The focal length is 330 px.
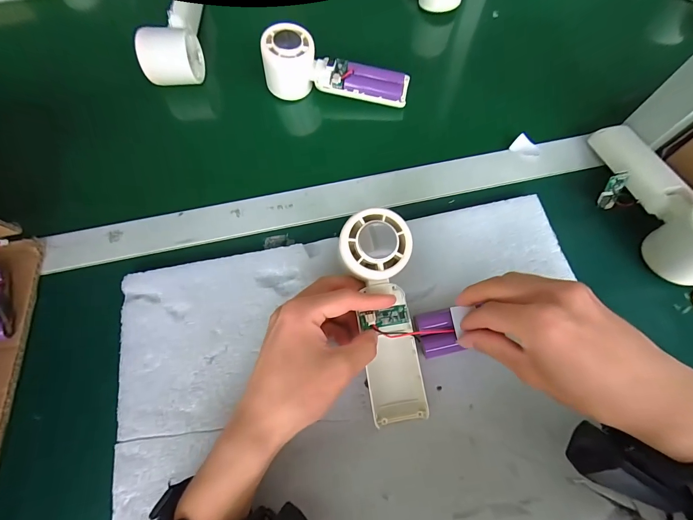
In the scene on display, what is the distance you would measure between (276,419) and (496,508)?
0.177 meters

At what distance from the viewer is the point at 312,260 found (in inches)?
12.19

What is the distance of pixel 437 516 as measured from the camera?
0.239 metres

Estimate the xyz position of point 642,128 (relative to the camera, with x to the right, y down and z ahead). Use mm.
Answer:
(296, -131, 329)

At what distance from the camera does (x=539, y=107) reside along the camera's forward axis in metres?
0.503

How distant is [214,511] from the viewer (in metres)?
0.186

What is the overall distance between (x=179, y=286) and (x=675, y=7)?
28.32 inches

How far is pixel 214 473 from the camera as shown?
0.647ft

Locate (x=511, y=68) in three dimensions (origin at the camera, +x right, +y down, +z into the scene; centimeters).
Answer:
(26.4, -30.8, 52.9)

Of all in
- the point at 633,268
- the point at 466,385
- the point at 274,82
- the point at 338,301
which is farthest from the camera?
the point at 274,82

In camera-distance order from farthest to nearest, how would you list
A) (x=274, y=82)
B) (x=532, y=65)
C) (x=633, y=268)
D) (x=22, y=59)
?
(x=22, y=59) > (x=532, y=65) > (x=274, y=82) > (x=633, y=268)

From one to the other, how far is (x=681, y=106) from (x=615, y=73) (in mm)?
157

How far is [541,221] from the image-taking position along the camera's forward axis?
314mm

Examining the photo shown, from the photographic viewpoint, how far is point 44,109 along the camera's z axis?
0.787 metres

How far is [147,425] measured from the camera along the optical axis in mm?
262

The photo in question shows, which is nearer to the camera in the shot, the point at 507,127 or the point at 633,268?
the point at 633,268

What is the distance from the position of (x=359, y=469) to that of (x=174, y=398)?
0.158m

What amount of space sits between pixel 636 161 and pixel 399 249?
26.3 centimetres

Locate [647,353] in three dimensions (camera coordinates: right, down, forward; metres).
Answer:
(0.170, 0.053, 0.185)

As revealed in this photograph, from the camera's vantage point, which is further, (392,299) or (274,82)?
(274,82)

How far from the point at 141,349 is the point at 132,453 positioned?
0.079m

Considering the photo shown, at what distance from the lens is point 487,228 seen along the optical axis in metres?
0.314

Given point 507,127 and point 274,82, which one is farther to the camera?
point 507,127
